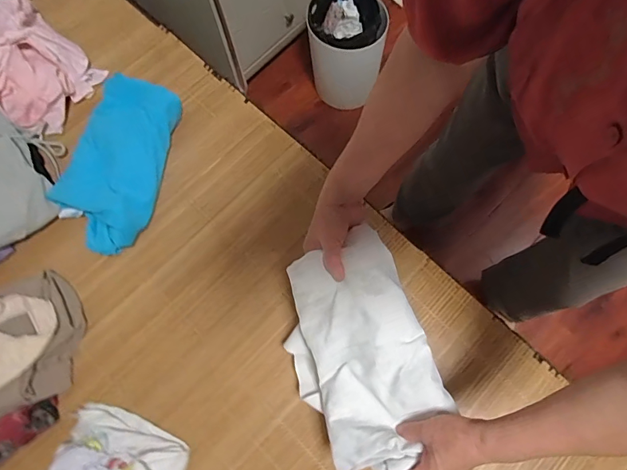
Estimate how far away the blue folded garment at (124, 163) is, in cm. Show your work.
Edge pixels: (169, 89), (88, 248)
True size ≈ 31.6 cm
Size in the image = √((169 - 88)² + (248 - 89)²) = 178 px
Focal length ≈ 400 px
Distance from the camera = focal length × true size / size in the image = 400 × 31.6 / 178 = 71.0 cm
